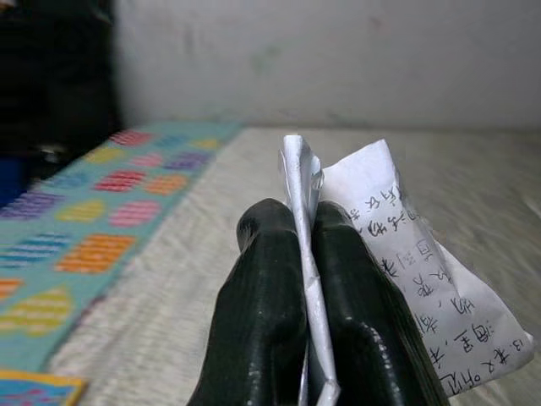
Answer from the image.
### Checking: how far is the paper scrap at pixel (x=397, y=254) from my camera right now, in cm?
I'd estimate 10.9 cm.

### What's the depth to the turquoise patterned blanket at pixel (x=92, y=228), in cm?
Roughly 85.3 cm from the viewpoint.

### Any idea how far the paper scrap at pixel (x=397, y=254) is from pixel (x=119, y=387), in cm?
roughly 52.0 cm

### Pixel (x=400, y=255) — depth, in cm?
10.9 cm.

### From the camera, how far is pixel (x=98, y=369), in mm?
Looks like 517 mm.

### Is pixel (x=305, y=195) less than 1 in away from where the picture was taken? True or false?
False.

